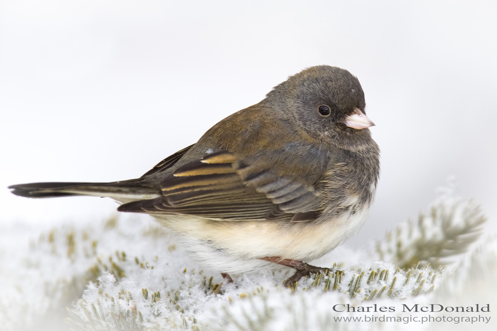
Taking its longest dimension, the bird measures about 13.4 cm.
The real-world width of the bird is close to 6.7 cm.
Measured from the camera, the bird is 22.2 cm away.
